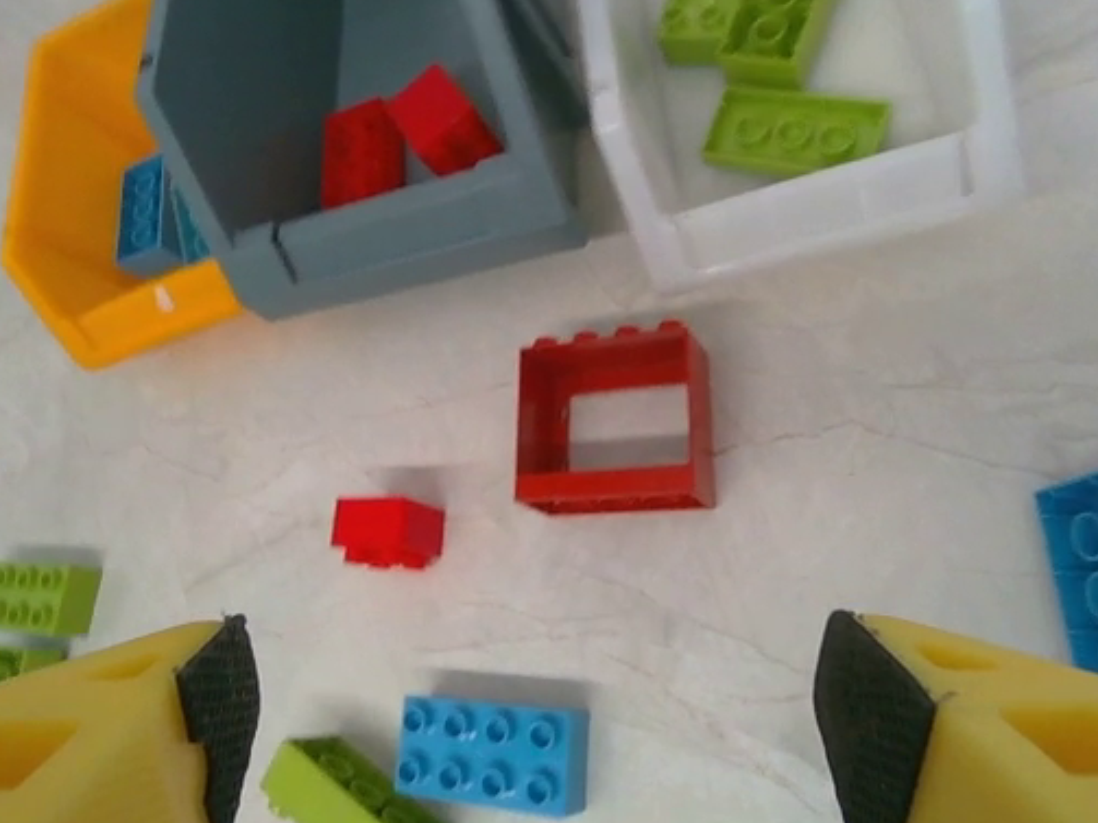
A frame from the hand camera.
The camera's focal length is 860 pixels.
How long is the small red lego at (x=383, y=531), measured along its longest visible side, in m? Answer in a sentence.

At its longest, the small red lego at (x=383, y=531) measures roughly 0.042 m.

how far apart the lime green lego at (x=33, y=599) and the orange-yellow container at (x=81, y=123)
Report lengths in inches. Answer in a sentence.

The 3D distance between the lime green lego at (x=33, y=599) and the orange-yellow container at (x=81, y=123) comes to 9.7 in.

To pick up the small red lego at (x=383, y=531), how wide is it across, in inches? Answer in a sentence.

For the small red lego at (x=383, y=531), the width is 1.0 in.

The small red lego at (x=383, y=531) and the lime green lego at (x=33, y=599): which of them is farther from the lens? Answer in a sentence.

From the camera's viewpoint, the farther of the small red lego at (x=383, y=531) and the lime green lego at (x=33, y=599) is the lime green lego.

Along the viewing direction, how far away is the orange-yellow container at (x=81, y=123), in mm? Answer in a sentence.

Measured from the camera, the orange-yellow container at (x=81, y=123) is 461 mm away.

